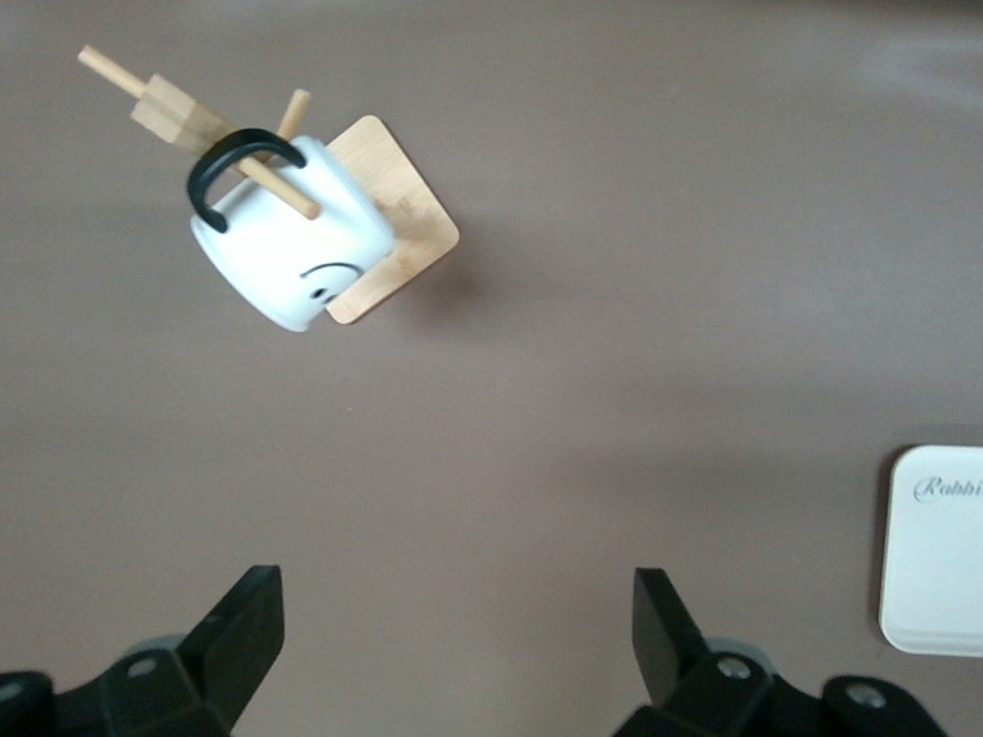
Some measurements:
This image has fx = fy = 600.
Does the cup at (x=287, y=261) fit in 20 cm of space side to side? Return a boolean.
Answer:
true
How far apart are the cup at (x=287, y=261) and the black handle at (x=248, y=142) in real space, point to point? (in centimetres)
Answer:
Roughly 6.3 cm.
